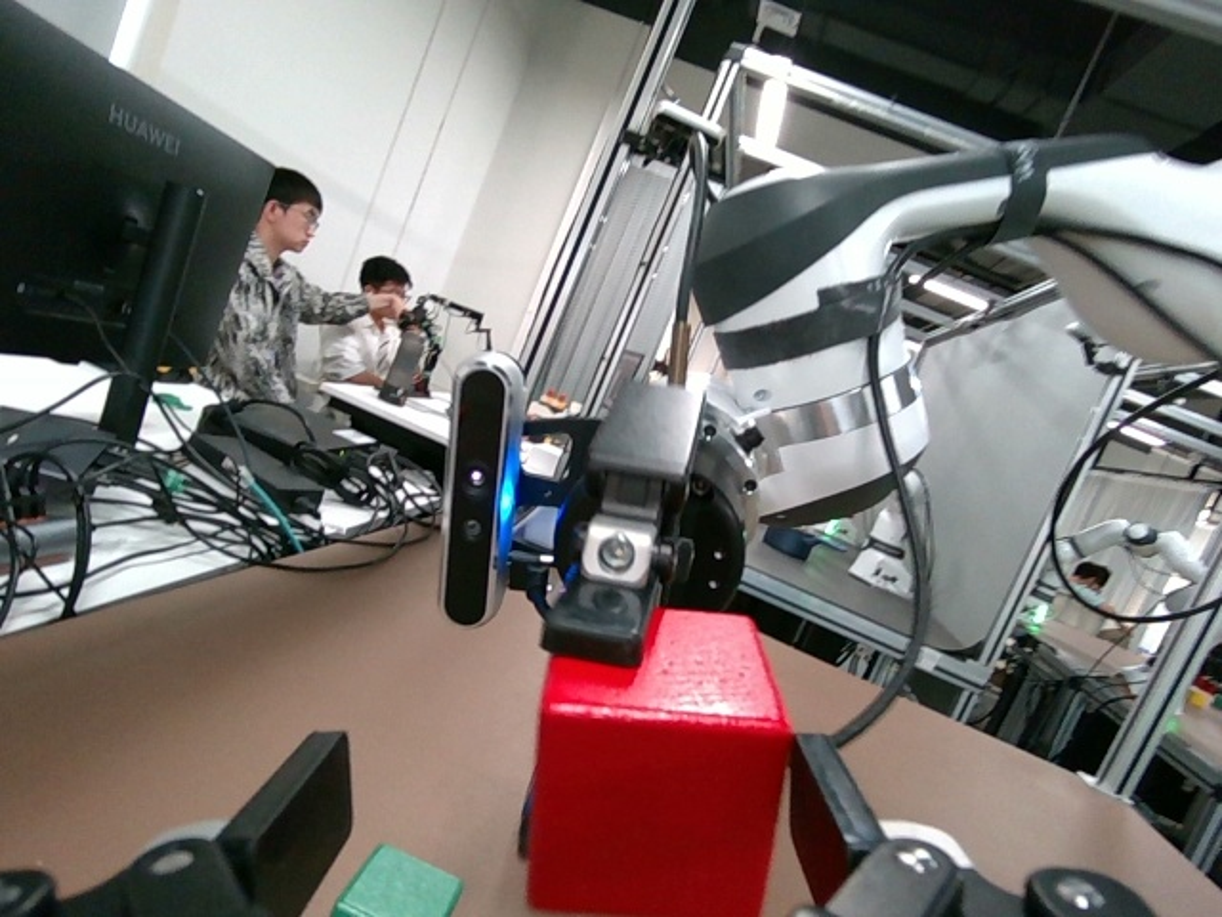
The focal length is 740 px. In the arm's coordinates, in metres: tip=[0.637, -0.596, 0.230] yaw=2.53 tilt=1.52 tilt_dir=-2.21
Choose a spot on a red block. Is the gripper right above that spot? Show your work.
Red block: pixel (663, 755)
Spot straight below the gripper: (570, 746)
Gap right in the image ≈ 0.017 m
Gap up in the image ≈ -0.010 m
Image right, in the arm's axes = (cos(yaw), sin(yaw)) = (cos(2.53), sin(2.53)) = (-0.819, 0.574)
Image up, in the arm's axes = (-sin(yaw), cos(yaw)) = (-0.574, -0.819)
Move = gap right * image right + gap up * image up = 0.017 * (-0.819, 0.574) + (-0.010) * (-0.574, -0.819) = (-0.008, 0.018) m
Goal = tip + move = (0.637, -0.596) + (-0.008, 0.018) = (0.629, -0.578) m
Distance to move = sqrt((-0.008)^2 + 0.018^2) = 0.01970 m
Lined up (within 0.02 m)? 0.01970 < 0.02, so yes
